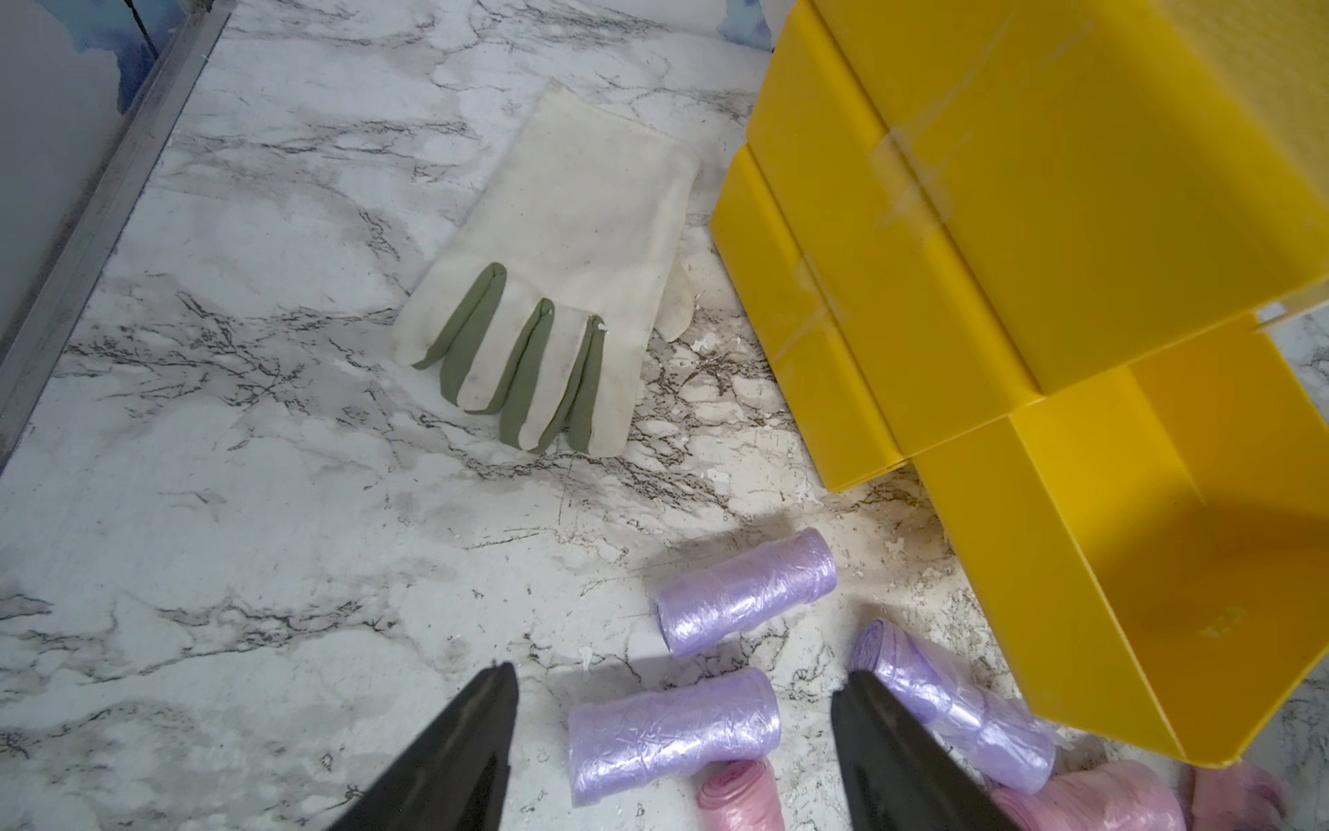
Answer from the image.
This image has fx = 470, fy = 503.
Q1. How long is the purple roll seen at column 644, row 737 in reality? A rough figure will do.
A1. About 4 inches, I think.

Q2. Estimate the distance between the camera and the purple roll seen at column 644, row 737. A rough figure will do.
A2. The camera is 8 inches from the purple roll seen at column 644, row 737.

